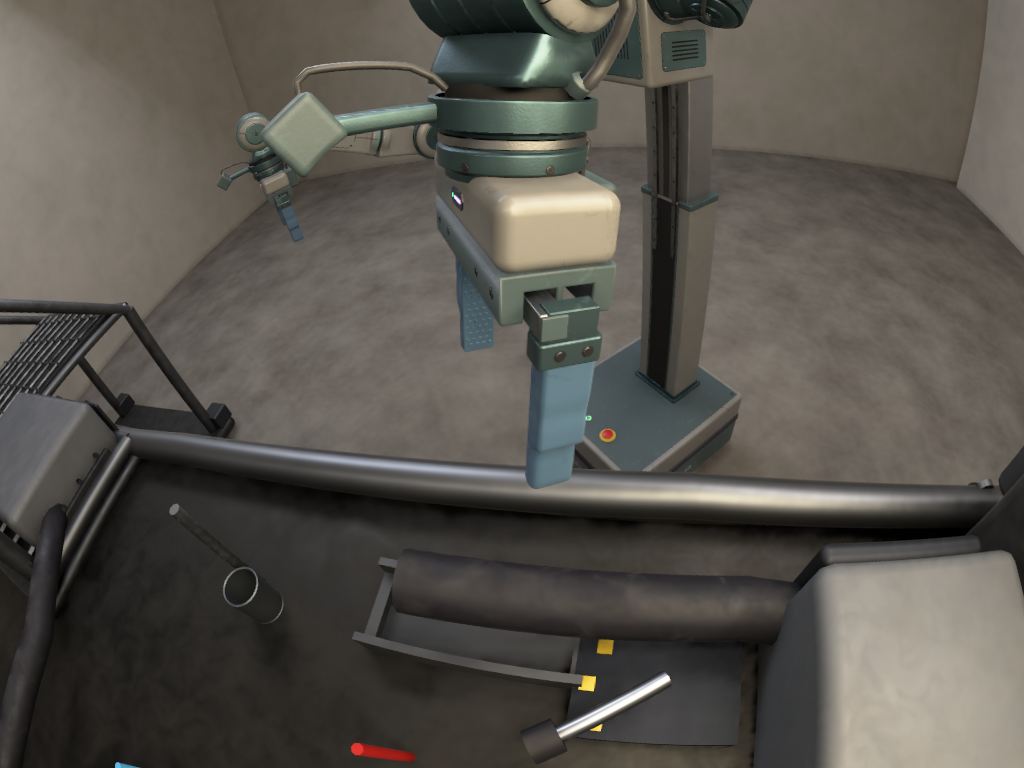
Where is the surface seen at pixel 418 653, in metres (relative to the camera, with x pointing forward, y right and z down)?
(0.471, -0.101, 0.292)

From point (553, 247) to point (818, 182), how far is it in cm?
400.7

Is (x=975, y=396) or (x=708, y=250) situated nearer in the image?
(x=708, y=250)

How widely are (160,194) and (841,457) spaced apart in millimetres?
4759

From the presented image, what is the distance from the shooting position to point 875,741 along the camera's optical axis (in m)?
0.213

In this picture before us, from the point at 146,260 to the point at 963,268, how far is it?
19.310ft

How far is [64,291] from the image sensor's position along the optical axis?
237.0cm

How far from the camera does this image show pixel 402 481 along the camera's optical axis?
24.83 inches

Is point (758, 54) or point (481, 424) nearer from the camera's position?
point (481, 424)

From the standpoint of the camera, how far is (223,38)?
3.317 metres

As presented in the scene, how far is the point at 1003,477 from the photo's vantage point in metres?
0.385

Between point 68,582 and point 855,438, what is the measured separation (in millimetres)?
2319

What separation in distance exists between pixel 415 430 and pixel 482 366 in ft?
1.363

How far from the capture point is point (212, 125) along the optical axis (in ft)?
11.496

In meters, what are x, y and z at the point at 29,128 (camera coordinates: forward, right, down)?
(1.799, -3.211, -1.700)

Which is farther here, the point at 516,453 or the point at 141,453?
the point at 516,453

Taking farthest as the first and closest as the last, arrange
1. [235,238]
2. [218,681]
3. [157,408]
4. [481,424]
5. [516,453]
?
[235,238] → [157,408] → [481,424] → [516,453] → [218,681]

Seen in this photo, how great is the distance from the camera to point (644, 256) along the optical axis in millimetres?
1258

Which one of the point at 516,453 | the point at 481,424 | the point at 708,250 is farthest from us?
the point at 481,424

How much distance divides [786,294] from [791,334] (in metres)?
0.318

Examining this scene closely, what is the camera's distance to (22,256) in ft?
6.523

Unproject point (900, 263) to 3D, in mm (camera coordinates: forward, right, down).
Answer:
(2237, 2325, -721)

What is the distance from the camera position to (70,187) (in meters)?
2.265
